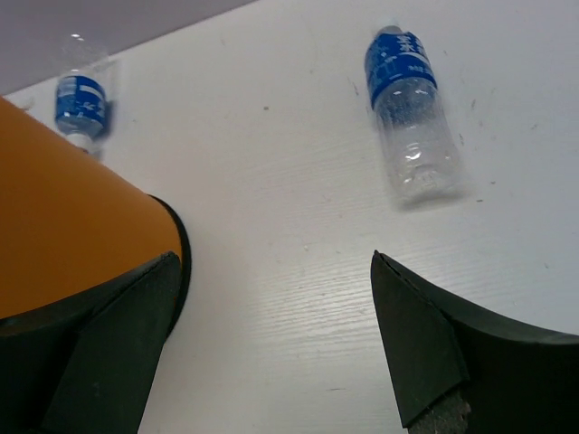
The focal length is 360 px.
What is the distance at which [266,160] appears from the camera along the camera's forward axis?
412 millimetres

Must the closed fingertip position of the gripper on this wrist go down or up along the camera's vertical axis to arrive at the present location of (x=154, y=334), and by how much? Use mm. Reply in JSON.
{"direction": "down", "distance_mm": 22}

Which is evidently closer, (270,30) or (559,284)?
(559,284)

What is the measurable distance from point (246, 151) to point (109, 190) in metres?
0.17

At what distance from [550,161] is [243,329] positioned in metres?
0.32

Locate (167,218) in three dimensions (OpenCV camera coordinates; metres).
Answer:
(-0.135, -0.005, 0.393)

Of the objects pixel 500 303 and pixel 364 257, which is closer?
pixel 500 303

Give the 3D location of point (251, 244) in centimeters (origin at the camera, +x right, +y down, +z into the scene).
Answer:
(-4.1, 2.3, 37.4)

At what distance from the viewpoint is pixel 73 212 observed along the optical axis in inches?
10.22

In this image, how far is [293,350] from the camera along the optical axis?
319 mm

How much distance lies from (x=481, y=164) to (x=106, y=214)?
0.34m

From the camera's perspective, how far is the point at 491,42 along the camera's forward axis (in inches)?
15.05

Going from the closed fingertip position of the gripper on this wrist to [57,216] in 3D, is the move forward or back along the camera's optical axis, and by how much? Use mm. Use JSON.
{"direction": "forward", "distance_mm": 96}

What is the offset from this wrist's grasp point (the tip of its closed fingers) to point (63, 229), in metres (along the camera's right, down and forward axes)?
(-0.154, -0.012, 0.100)

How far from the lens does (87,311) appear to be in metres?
0.09

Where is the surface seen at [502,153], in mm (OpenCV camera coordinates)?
(200, -65, 330)

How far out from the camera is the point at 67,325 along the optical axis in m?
0.07

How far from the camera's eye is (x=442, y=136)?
1.168ft

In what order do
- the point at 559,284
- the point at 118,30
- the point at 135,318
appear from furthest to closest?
the point at 118,30
the point at 559,284
the point at 135,318

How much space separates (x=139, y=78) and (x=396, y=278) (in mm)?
568

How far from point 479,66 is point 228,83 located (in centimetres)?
30.7

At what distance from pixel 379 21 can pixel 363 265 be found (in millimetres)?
320

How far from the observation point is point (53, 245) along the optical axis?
24.2cm

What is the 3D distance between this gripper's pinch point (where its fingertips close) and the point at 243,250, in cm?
22.9

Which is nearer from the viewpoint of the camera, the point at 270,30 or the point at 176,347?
the point at 176,347

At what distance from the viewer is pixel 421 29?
420mm

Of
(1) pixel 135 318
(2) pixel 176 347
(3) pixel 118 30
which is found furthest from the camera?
(3) pixel 118 30
